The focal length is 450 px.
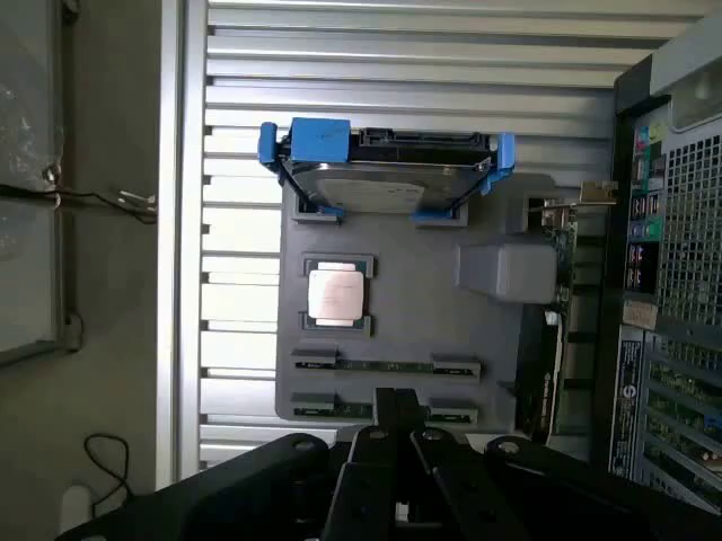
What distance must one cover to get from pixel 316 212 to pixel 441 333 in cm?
13.7

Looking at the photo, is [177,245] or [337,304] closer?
[337,304]

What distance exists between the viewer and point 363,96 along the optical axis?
361 millimetres

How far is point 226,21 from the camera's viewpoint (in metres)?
0.364

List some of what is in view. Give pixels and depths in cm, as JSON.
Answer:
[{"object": "grey holder", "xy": [496, 373], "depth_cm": 35.5}, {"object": "ram", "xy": [384, 365], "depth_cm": 35.7}, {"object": "square processor", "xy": [336, 295], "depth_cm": 34.2}]

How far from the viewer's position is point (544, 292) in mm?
215

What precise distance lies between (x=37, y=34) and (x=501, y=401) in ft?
4.549

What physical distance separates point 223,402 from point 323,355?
10.3 cm

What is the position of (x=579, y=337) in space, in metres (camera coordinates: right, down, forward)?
(0.180, 0.051, 0.362)

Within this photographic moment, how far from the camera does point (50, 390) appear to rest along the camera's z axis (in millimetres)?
1253

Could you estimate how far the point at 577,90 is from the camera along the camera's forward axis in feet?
1.162

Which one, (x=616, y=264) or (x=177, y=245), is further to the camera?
(x=177, y=245)

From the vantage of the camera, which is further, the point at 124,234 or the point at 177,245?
the point at 124,234

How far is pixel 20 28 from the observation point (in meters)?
1.073

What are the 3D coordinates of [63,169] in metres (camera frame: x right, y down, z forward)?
(-0.820, -0.294, 1.216)

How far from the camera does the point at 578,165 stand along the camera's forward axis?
0.356m

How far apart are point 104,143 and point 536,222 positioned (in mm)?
1248

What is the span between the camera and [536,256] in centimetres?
21.5
